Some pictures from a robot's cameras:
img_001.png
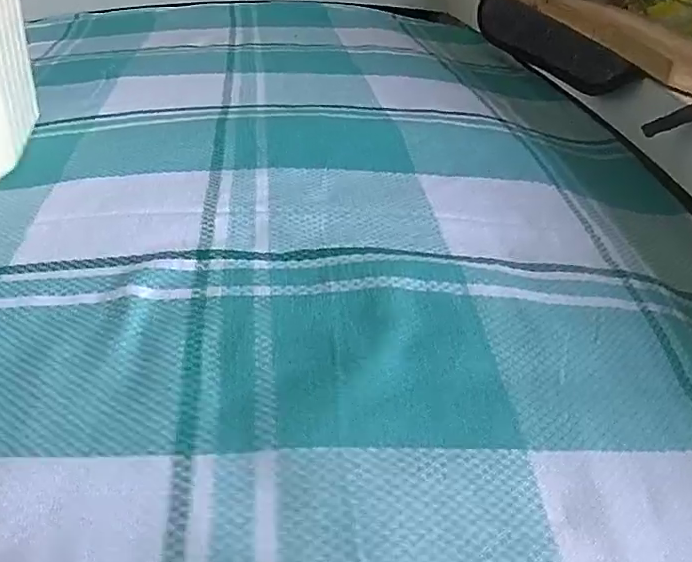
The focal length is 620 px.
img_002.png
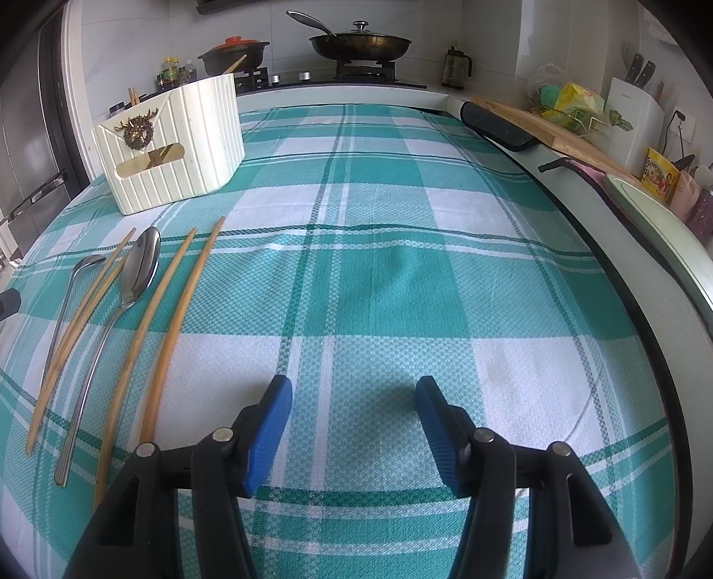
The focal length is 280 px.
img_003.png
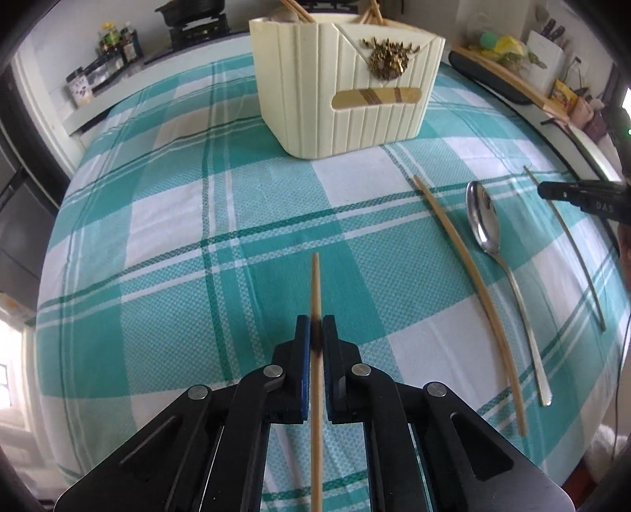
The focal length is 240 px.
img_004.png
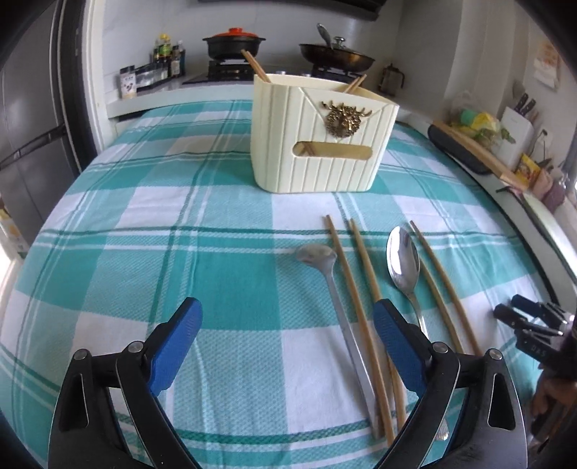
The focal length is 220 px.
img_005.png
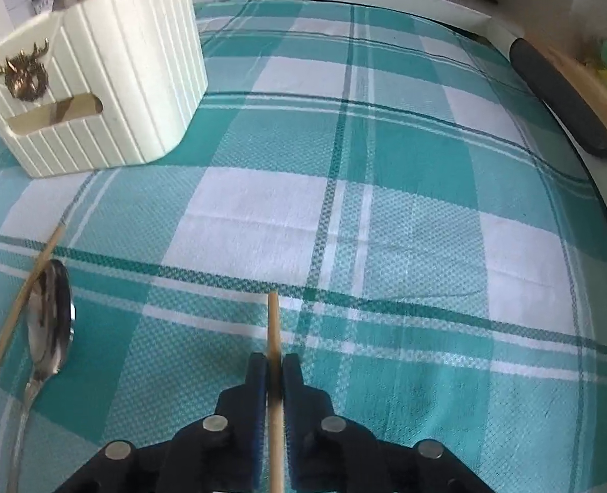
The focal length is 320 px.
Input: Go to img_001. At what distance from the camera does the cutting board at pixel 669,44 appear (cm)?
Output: 41.0
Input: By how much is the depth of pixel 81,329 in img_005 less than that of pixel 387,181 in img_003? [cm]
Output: 6.5
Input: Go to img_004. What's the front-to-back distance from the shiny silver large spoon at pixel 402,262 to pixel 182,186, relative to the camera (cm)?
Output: 6.3
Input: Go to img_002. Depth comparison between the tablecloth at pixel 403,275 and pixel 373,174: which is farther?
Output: pixel 373,174
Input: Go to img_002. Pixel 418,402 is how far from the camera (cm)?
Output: 11.0
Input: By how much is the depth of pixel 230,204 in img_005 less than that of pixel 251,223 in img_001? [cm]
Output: 8.0
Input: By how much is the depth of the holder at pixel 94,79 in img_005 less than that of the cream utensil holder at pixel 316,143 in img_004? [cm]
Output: 8.8
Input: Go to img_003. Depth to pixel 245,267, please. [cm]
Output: 15.9
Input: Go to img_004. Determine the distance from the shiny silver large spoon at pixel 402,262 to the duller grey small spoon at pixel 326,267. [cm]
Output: 7.5
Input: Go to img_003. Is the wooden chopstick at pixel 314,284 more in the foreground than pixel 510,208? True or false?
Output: True.
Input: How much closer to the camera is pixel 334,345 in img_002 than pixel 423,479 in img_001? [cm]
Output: 2.1
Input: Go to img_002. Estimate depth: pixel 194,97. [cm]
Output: 17.7
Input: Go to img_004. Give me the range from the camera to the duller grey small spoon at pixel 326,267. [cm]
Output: 18.2
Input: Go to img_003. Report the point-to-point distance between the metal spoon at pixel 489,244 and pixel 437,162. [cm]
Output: 10.5
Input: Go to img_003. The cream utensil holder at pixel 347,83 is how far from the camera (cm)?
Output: 14.7
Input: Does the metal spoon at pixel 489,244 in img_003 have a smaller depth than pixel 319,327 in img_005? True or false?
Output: False.
